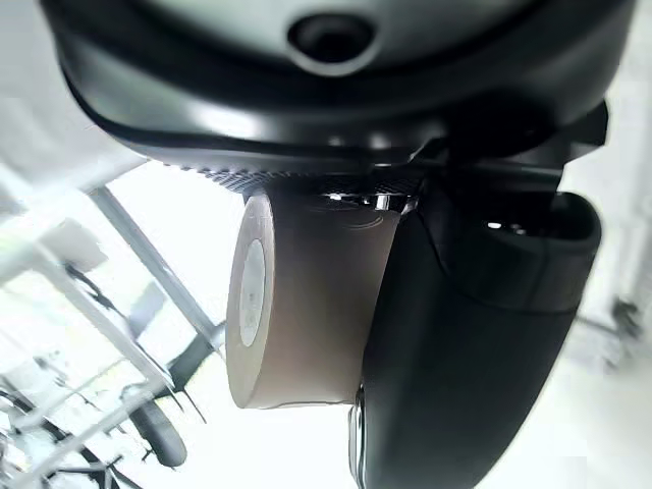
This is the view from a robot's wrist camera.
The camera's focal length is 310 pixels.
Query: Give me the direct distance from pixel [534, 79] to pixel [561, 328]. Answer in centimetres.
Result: 4.8 cm
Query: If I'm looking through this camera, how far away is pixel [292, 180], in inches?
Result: 3.4 in
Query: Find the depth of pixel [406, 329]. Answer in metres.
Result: 0.070 m
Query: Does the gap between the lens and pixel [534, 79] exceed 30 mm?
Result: yes
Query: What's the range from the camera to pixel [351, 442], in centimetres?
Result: 9.4 cm
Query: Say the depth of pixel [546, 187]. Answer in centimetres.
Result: 6.1 cm
